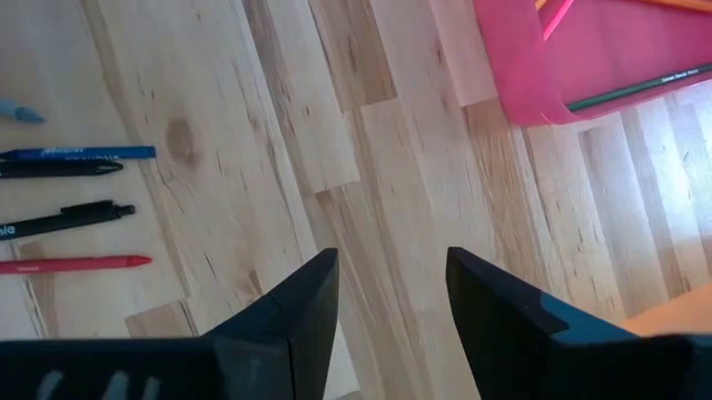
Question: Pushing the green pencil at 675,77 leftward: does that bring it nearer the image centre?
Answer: Yes

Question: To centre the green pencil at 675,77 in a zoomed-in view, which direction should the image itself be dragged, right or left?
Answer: Left

